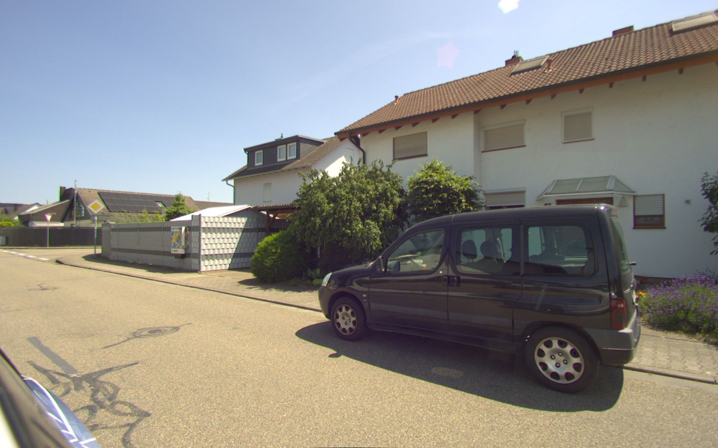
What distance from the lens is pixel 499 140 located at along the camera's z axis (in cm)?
1248

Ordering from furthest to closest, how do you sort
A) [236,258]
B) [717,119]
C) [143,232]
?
[143,232] → [236,258] → [717,119]

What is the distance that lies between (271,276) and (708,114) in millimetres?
11868

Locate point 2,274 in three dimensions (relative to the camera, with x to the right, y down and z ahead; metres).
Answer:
(-13.41, 1.92, 14.25)

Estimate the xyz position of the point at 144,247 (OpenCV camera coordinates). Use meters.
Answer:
(-9.51, 1.10, 16.96)

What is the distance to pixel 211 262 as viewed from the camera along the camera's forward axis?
46.2 feet

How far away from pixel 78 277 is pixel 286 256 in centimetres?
841

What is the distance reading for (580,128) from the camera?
11022 mm

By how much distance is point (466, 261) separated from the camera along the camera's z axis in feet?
13.4

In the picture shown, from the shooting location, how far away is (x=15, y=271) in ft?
49.8

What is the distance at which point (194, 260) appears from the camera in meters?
13.9

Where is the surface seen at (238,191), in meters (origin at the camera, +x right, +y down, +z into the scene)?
(-9.20, -2.45, 29.86)

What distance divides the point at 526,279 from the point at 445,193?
6601 millimetres

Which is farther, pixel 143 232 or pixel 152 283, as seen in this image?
pixel 143 232

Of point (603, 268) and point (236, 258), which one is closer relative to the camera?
point (603, 268)

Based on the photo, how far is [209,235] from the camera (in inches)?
553

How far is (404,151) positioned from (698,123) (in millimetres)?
8236

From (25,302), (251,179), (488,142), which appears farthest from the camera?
(251,179)

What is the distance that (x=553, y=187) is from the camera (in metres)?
11.3

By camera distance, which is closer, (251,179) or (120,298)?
(120,298)

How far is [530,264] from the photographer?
367 centimetres

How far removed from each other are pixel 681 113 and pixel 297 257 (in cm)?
1068

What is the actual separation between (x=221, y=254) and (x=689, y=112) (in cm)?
1501
